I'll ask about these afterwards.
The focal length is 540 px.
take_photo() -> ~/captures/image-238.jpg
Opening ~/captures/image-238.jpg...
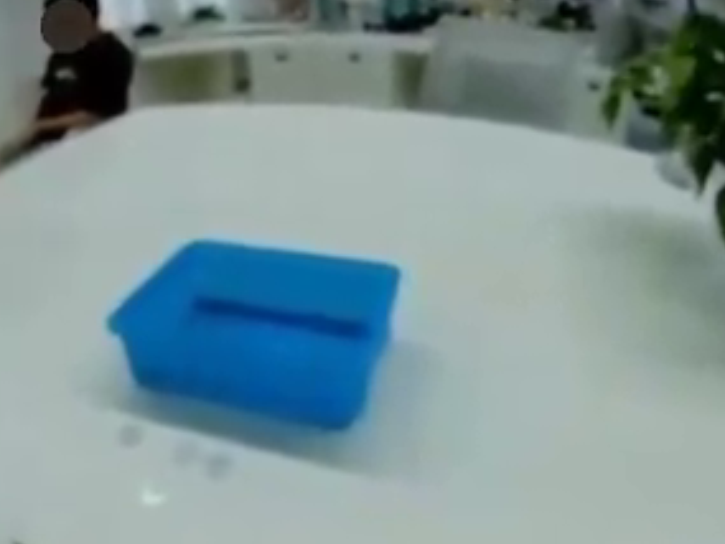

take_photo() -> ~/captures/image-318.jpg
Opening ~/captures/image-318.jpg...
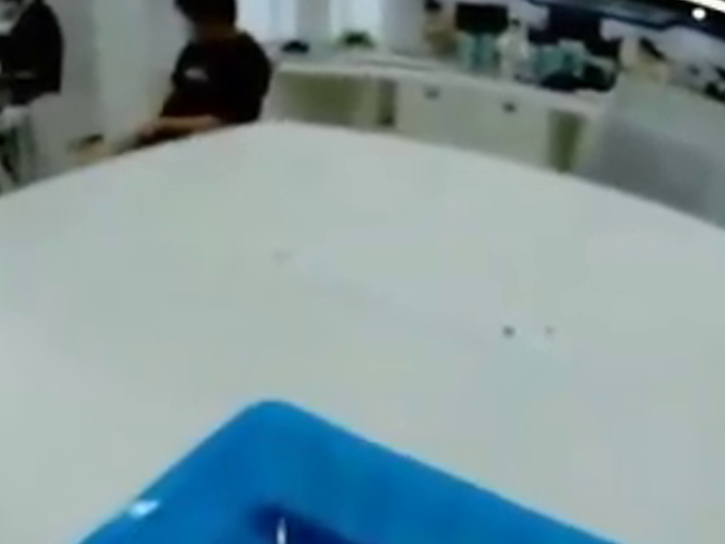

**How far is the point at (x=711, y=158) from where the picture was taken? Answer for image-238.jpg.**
Approx. 45.4cm

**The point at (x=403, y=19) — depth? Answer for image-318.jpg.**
Approx. 554.3cm

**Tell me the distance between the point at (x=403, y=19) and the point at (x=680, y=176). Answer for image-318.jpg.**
Approx. 508.3cm

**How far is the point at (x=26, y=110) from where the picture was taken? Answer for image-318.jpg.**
Approx. 185.1cm

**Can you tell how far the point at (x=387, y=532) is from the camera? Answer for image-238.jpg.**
Approx. 25.4cm

